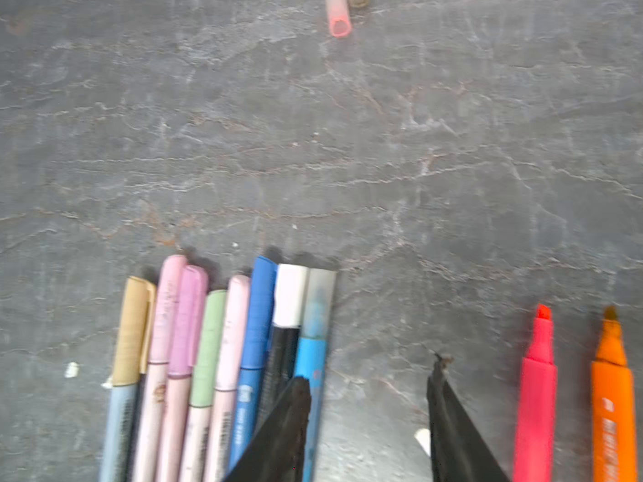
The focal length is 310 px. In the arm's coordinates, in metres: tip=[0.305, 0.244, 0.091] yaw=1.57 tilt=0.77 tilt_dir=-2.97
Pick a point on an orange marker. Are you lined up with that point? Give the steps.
Orange marker: pixel (612, 410)
Spot straight below the gripper: (385, 363)
Error right in the picture ≈ 0.104 m
Error up in the picture ≈ -0.015 m
Picture right, in the arm's axes = (cos(yaw), sin(yaw)) = (cos(1.57), sin(1.57)) = (0.001, 1.000)
Picture up, in the arm's axes = (-sin(yaw), cos(yaw)) = (-1.000, 0.001)
Move = error right · picture right + error up · picture up = 0.104 · (0.001, 1.000) + (-0.015) · (-1.000, 0.001) = (0.015, 0.104) m
Goal = tip + move = (0.305, 0.244) + (0.015, 0.104) = (0.320, 0.348) m
Length of the move = √(0.015² + 0.104²) = 0.105 m
Lined up (within 0.02 m)? 0.105 ≥ 0.02, so no
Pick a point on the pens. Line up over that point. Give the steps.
Pens: pixel (225, 360)
Spot straight below the gripper: (385, 363)
Error right in the picture ≈ -0.087 m
Error up in the picture ≈ 0.001 m
Picture right, in the arm's axes = (cos(yaw), sin(yaw)) = (cos(1.57), sin(1.57)) = (0.001, 1.000)
Picture up, in the arm's axes = (-sin(yaw), cos(yaw)) = (-1.000, 0.001)
Move = error right · picture right + error up · picture up = -0.087 · (0.001, 1.000) + 0.001 · (-1.000, 0.001) = (-0.001, -0.087) m
Goal = tip + move = (0.305, 0.244) + (-0.001, -0.087) = (0.304, 0.157) m
Length of the move = √((-0.001)² + (-0.087)²) = 0.087 m
Lined up before moving (within 0.02 m)? 0.087 ≥ 0.02, so no
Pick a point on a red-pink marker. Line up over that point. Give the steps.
Red-pink marker: pixel (537, 405)
Spot straight below the gripper: (385, 363)
Error right in the picture ≈ 0.072 m
Error up in the picture ≈ -0.014 m
Picture right, in the arm's axes = (cos(yaw), sin(yaw)) = (cos(1.57), sin(1.57)) = (0.001, 1.000)
Picture up, in the arm's axes = (-sin(yaw), cos(yaw)) = (-1.000, 0.001)
Move = error right · picture right + error up · picture up = 0.072 · (0.001, 1.000) + (-0.014) · (-1.000, 0.001) = (0.014, 0.072) m
Goal = tip + move = (0.305, 0.244) + (0.014, 0.072) = (0.319, 0.316) m
Length of the move = √(0.014² + 0.072²) = 0.073 m
Lined up before moving (within 0.02 m)? 0.073 ≥ 0.02, so no
